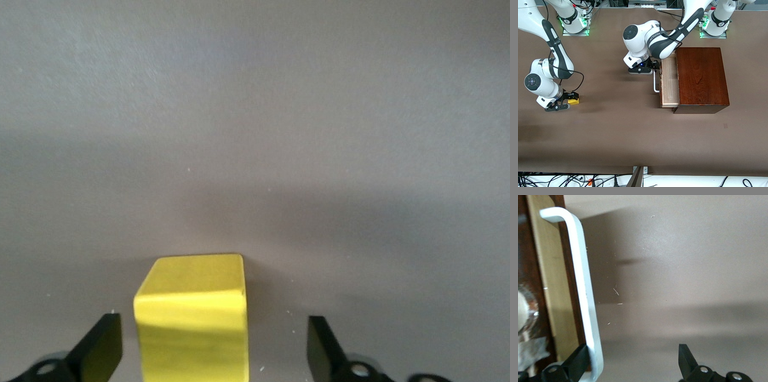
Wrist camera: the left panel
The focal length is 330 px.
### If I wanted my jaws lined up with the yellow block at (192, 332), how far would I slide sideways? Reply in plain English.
Seen from the wrist camera, the yellow block at (192, 332) is offset from the fingertips by 10 millimetres left.

